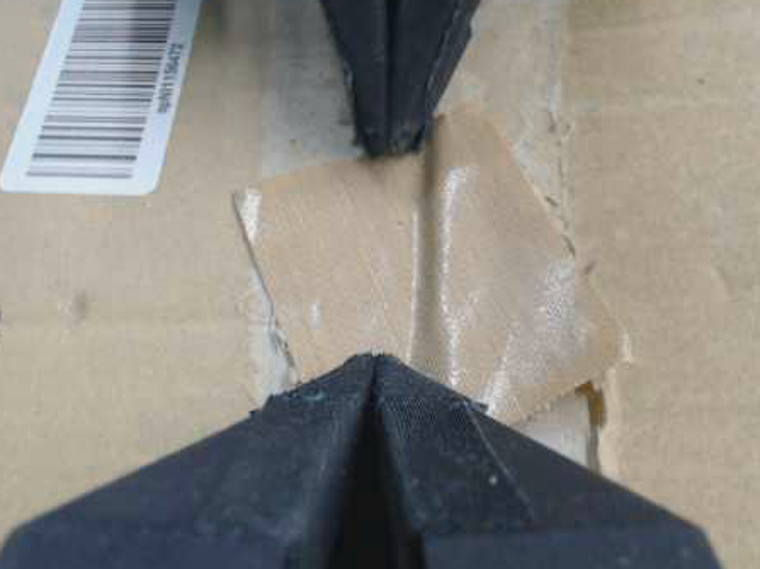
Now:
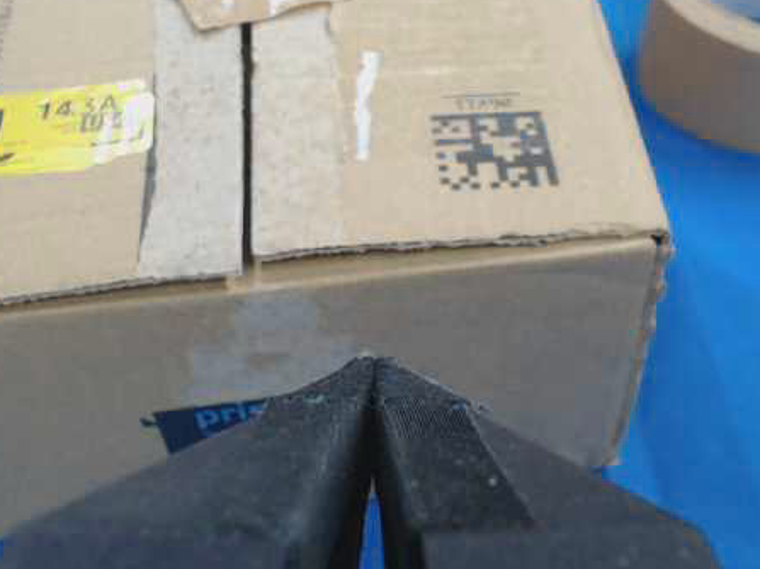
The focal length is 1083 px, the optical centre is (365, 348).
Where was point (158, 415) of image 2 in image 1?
out of view
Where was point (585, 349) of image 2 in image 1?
out of view
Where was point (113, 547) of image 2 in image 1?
on the gripper
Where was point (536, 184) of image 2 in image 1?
out of view
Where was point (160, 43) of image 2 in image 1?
hidden
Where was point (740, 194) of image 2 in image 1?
out of view
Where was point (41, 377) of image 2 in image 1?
out of view
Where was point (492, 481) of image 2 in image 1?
on the gripper
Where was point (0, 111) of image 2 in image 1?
out of view
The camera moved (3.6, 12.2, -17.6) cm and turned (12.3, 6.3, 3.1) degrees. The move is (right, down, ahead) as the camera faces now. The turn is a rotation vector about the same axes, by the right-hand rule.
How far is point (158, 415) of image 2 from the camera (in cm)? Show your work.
In image 1: out of view, so can't triangulate
Depth ≈ 27.5 cm
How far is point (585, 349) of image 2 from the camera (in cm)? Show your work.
In image 1: out of view, so can't triangulate
Depth ≈ 27.5 cm
